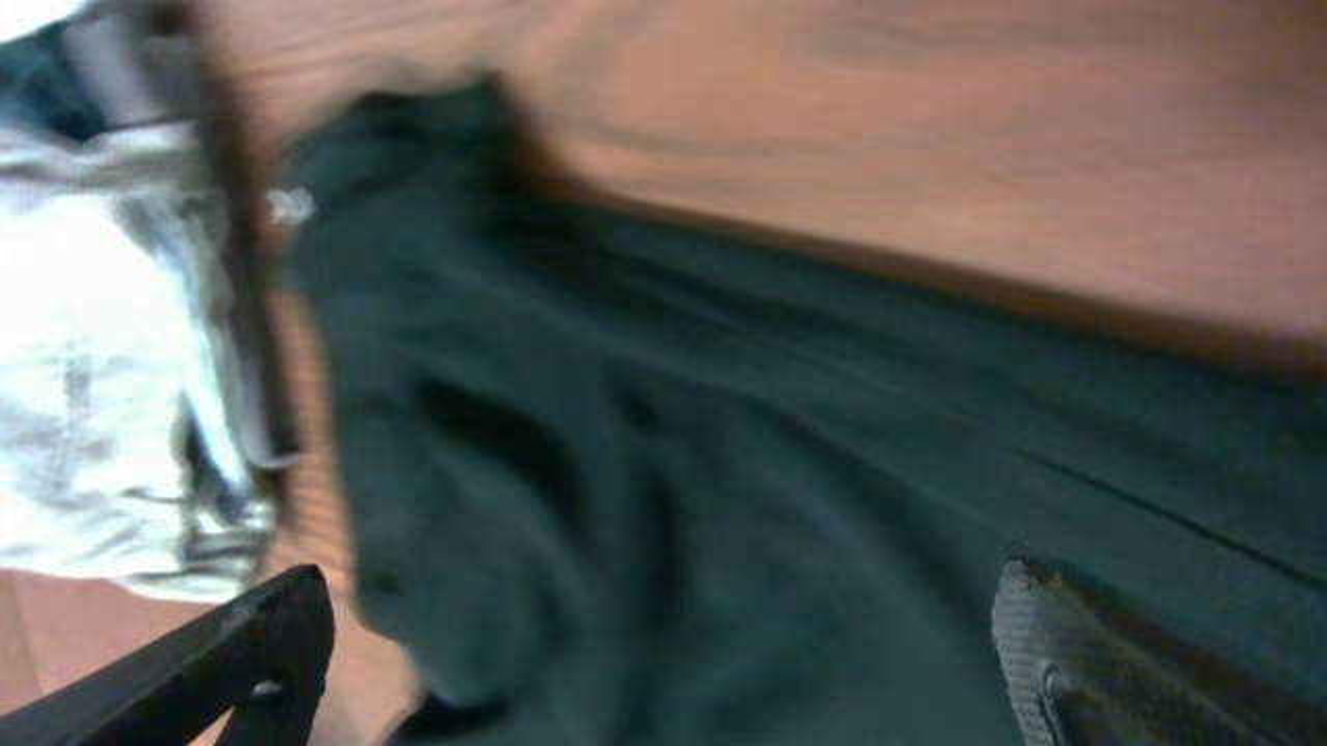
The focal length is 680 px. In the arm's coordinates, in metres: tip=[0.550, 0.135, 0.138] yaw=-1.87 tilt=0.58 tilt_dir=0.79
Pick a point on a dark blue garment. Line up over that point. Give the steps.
Dark blue garment: pixel (44, 96)
Where the gripper would land: (878, 418)
Error right in the image: about -0.418 m
Error up in the image: about 0.131 m
Image right, in the arm's axes = (cos(yaw), sin(yaw)) = (cos(-1.87), sin(-1.87)) = (-0.295, -0.956)
Image up, in the arm's axes = (-sin(yaw), cos(yaw)) = (0.956, -0.295)
Move = error right * image right + error up * image up = -0.418 * (-0.295, -0.956) + 0.131 * (0.956, -0.295) = (0.249, 0.361) m
Target = tip + move = (0.550, 0.135) + (0.249, 0.361) = (0.799, 0.496) m
Distance to move = sqrt(0.249^2 + 0.361^2) = 0.439 m
Lined up already (within 0.02 m)? 0.439 >= 0.02, so no
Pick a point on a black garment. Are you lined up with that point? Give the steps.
Black garment: pixel (712, 452)
Where the gripper would land: (878, 418)
Error right in the image: about -0.061 m
Error up in the image: about -0.023 m
Image right, in the arm's axes = (cos(yaw), sin(yaw)) = (cos(-1.87), sin(-1.87)) = (-0.295, -0.956)
Image up, in the arm's axes = (-sin(yaw), cos(yaw)) = (0.956, -0.295)
Move = error right * image right + error up * image up = -0.061 * (-0.295, -0.956) + (-0.023) * (0.956, -0.295) = (-0.004, 0.065) m
Target = tip + move = (0.550, 0.135) + (-0.004, 0.065) = (0.546, 0.200) m
Distance to move = sqrt((-0.004)^2 + 0.065^2) = 0.065 m
Lined up (within 0.02 m)? 0.065 >= 0.02, so no
